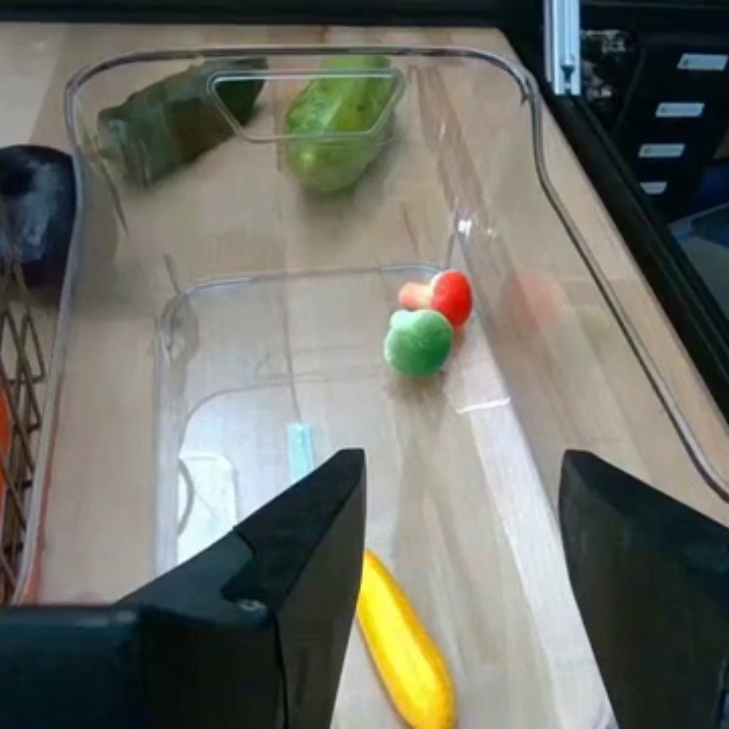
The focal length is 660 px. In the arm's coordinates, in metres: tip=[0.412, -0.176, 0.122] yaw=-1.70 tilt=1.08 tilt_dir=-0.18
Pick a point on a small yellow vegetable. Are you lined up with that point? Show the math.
Small yellow vegetable: at (408, 646)
Spot straight below the gripper: (401, 697)
Offset right in the picture ≈ 0.002 m
Offset up in the picture ≈ 0.014 m
Picture right, in the arm's axes = (cos(yaw), sin(yaw)) = (cos(-1.70), sin(-1.70)) = (-0.129, -0.992)
Picture up, in the arm's axes = (-sin(yaw), cos(yaw)) = (0.992, -0.129)
Move = offset right * picture right + offset up * picture up = 0.002 * (-0.129, -0.992) + 0.014 * (0.992, -0.129) = (0.014, -0.004) m
Target = tip + move = (0.412, -0.176) + (0.014, -0.004) = (0.426, -0.180) m
Distance to move = sqrt(0.014^2 + (-0.004)^2) = 0.015 m
Lined up (within 0.02 m)? 0.015 < 0.02, so yes
